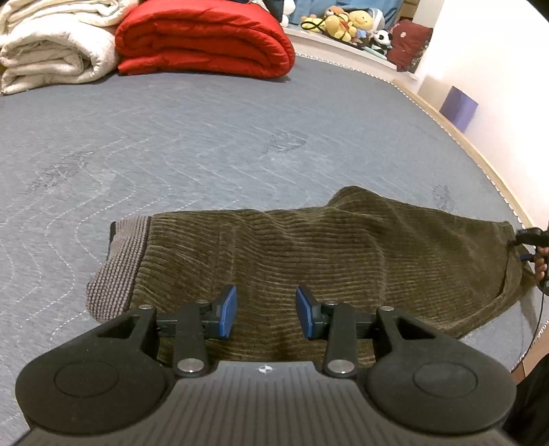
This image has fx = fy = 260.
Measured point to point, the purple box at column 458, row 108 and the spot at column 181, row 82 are 146.1 cm apart.
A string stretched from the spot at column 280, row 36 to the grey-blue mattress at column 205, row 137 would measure 49.9 cm.
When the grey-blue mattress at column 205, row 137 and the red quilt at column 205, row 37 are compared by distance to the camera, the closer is the grey-blue mattress.
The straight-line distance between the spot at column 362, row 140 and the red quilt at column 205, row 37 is 56.7 cm.
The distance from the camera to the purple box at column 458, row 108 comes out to 106.5 cm.
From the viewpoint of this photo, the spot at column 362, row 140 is 61.1 cm away.
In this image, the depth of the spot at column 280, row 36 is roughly 64.5 cm.
